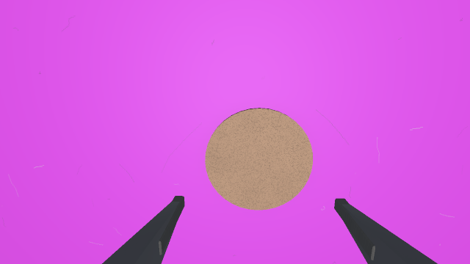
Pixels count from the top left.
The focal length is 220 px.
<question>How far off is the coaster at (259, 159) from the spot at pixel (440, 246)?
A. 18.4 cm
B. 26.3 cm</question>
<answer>A</answer>
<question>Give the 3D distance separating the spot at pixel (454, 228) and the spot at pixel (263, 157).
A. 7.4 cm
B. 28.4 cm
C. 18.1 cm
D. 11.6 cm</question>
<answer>C</answer>
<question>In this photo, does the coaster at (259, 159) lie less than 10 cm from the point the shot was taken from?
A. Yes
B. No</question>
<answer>B</answer>
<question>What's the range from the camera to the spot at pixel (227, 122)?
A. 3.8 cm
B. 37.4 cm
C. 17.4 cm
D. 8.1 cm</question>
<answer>C</answer>
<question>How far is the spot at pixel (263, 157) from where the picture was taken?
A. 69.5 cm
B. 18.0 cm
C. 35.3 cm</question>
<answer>B</answer>
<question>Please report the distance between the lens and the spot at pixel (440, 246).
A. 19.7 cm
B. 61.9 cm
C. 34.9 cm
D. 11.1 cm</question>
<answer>A</answer>
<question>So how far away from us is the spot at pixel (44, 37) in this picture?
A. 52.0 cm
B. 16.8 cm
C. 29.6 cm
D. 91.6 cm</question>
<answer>B</answer>
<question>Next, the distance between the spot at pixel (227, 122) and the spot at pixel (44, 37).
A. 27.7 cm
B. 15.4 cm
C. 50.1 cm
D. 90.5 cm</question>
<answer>B</answer>
